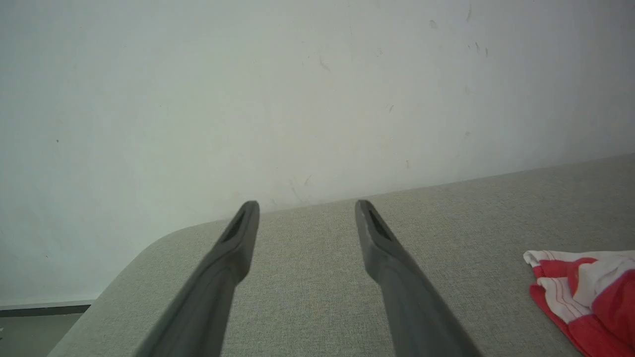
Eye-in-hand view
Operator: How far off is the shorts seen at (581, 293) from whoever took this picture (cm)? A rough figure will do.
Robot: 18 centimeters
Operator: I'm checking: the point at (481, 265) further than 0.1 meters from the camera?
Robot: yes
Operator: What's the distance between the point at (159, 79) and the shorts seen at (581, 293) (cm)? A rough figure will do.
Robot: 63 centimeters
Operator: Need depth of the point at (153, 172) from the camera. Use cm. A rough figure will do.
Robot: 54 centimeters
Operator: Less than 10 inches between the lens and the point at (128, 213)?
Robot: no
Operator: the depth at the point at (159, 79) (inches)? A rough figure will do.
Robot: 18 inches
